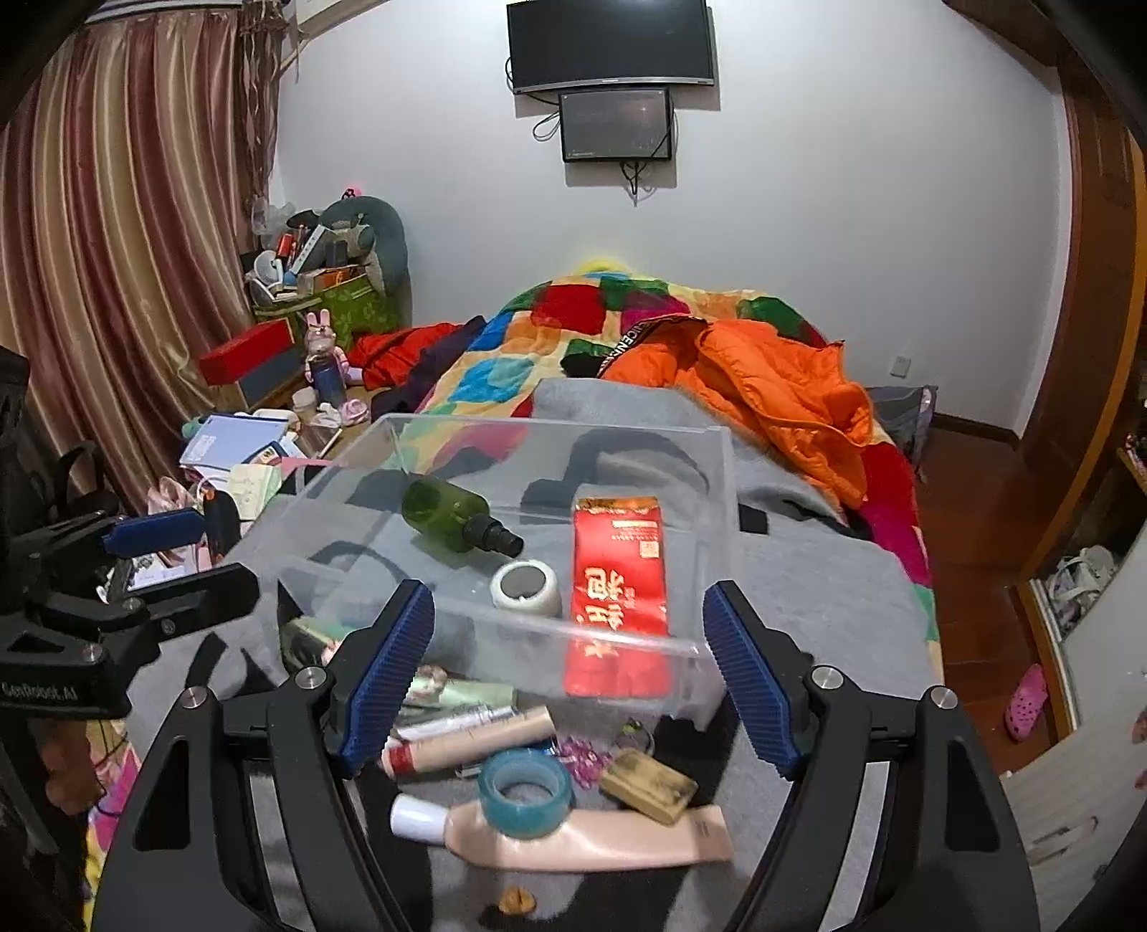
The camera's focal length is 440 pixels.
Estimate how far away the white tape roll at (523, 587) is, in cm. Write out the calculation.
True size ≈ 3.7 cm
Edges: (490, 588), (558, 588)
Size in pixels = 558 - 490 = 68 px
Distance = focal length · true size / size in pixels = 440 · 3.7 / 68 = 23.9 cm
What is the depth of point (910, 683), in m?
0.177
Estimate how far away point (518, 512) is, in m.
0.333
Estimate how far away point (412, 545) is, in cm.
30.8
